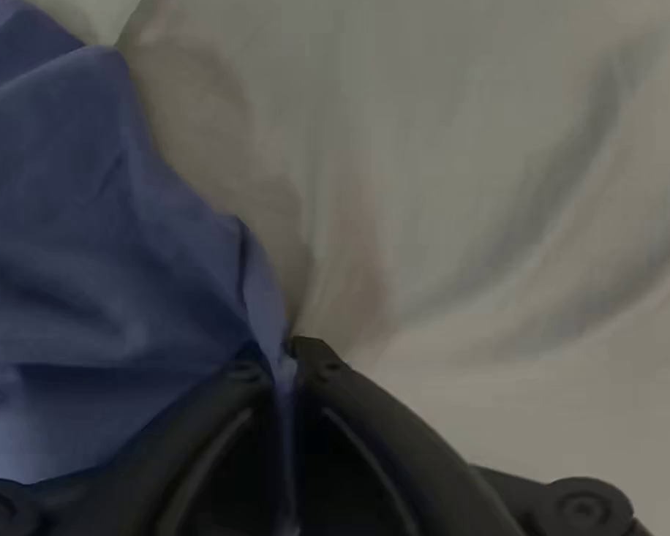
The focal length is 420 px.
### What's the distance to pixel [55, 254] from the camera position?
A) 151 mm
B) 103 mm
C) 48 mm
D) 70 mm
B) 103 mm

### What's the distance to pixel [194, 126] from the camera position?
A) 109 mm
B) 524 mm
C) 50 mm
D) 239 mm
A) 109 mm

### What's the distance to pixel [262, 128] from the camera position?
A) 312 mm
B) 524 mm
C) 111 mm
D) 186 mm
C) 111 mm

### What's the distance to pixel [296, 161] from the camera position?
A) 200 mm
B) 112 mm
B) 112 mm

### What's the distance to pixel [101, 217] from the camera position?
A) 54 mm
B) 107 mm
B) 107 mm

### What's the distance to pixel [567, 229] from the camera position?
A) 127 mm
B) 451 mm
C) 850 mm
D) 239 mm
A) 127 mm

